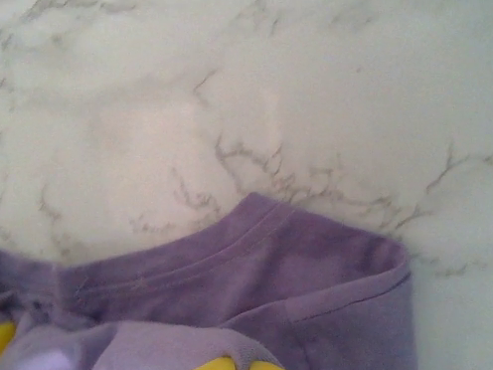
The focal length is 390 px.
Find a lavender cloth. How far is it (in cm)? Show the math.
Location: (292, 288)
Edge pixels: (12, 343), (411, 306)
Size in the image = sqrt((411 - 12)**2 + (343 - 306)**2) = 401 px
Physical size ~ 18.0 cm
Depth = focal length * physical size / size in the image = 390 * 18.0 / 401 = 17.5 cm
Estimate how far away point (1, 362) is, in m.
0.18
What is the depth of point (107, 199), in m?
0.19
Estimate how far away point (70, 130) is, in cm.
19.6
